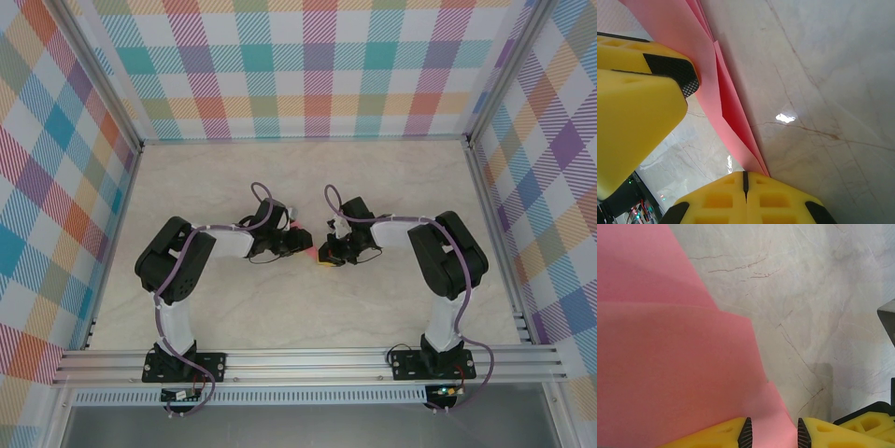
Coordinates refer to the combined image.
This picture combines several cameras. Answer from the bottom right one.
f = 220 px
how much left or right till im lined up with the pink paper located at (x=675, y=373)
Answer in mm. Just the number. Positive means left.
34
